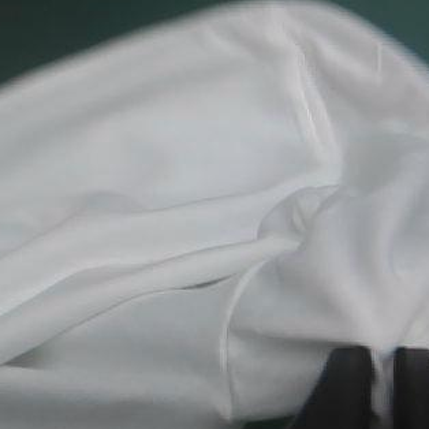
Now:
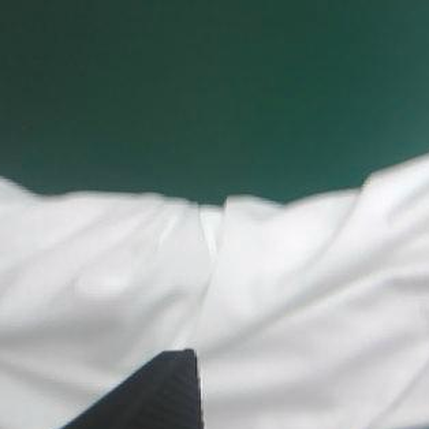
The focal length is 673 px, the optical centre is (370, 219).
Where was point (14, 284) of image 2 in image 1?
out of view
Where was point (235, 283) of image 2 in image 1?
out of view
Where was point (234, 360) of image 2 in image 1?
out of view
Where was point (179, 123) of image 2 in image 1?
out of view
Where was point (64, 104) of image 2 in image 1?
out of view
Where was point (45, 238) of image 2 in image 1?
out of view
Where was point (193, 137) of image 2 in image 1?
out of view
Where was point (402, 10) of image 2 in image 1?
out of view
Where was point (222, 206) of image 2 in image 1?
out of view
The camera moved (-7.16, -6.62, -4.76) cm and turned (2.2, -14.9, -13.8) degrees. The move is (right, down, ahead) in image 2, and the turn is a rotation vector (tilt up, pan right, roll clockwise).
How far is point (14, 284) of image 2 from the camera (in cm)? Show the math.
In image 1: out of view, so can't triangulate
Estimated depth ≈ 35.1 cm
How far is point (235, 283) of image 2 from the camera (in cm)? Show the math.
In image 1: out of view, so can't triangulate
Estimated depth ≈ 34.0 cm
